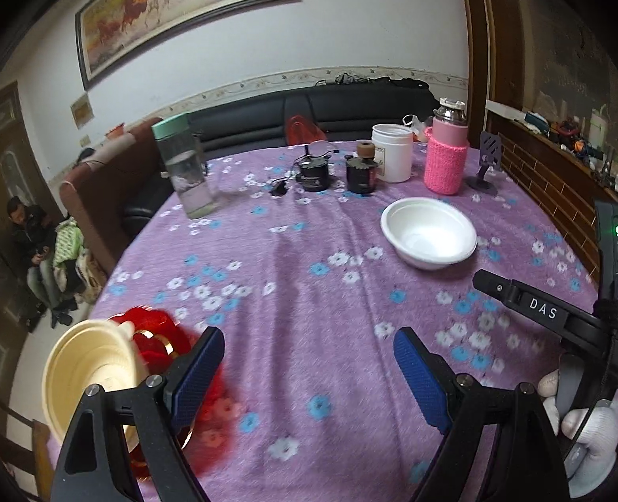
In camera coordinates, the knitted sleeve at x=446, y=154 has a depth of 14.2 in.
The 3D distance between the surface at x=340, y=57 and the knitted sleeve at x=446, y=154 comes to 56.4 in.
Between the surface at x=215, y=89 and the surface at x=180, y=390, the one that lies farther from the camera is the surface at x=215, y=89.
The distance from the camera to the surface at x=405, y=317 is 9.8 in.
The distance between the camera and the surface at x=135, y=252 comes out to 15.2 in.
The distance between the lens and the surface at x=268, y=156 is 24.8 in.
